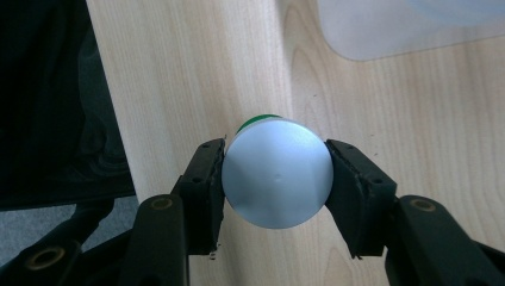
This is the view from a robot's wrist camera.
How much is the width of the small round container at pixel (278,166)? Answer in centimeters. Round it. 4 cm.
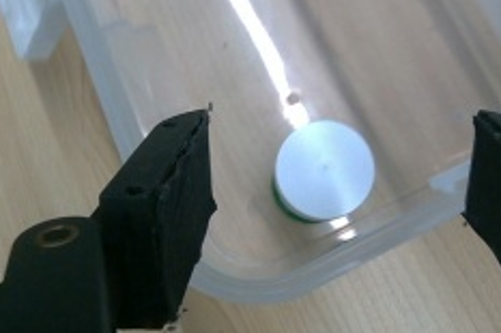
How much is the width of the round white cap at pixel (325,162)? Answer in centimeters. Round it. 4 cm.
